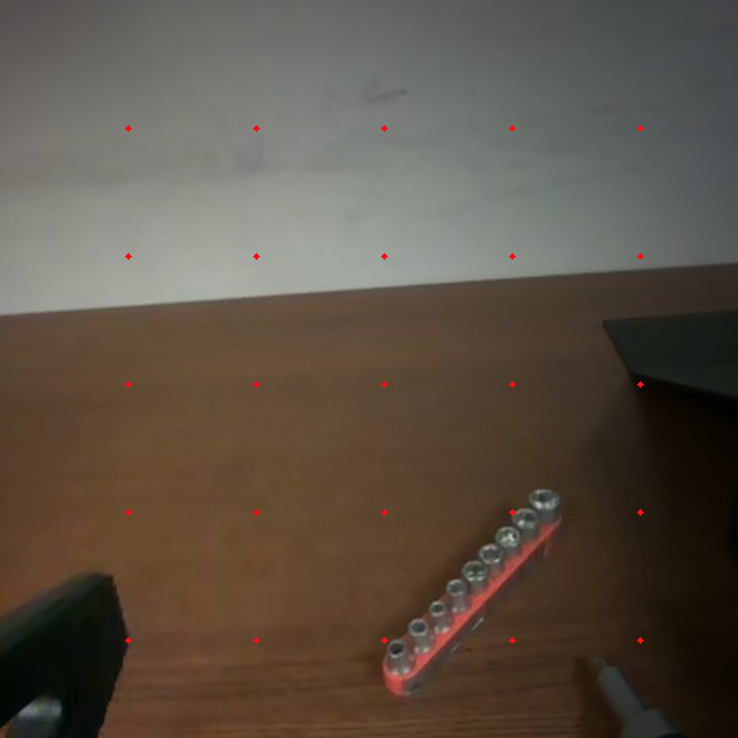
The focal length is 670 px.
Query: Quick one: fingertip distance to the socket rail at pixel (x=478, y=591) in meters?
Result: ~0.210m
